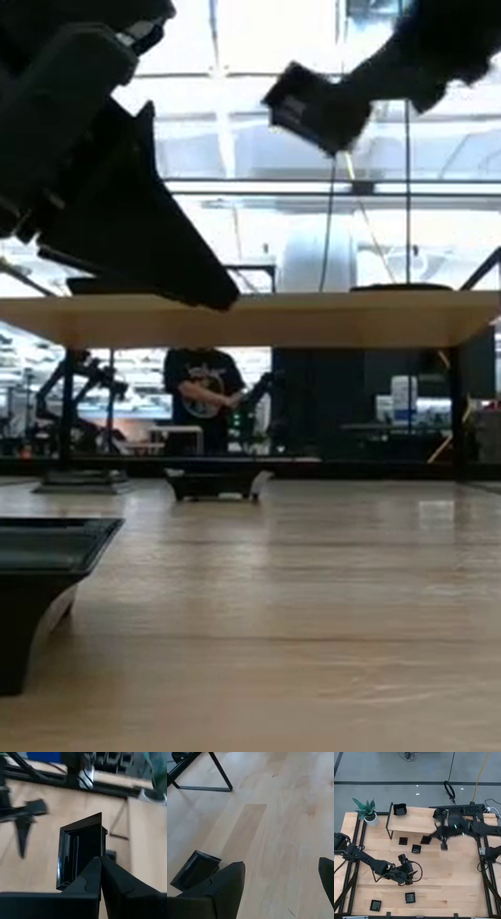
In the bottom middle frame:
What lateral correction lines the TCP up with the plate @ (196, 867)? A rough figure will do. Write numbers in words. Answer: Left by five inches.
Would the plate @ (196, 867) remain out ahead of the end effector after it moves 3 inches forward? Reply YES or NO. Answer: YES.
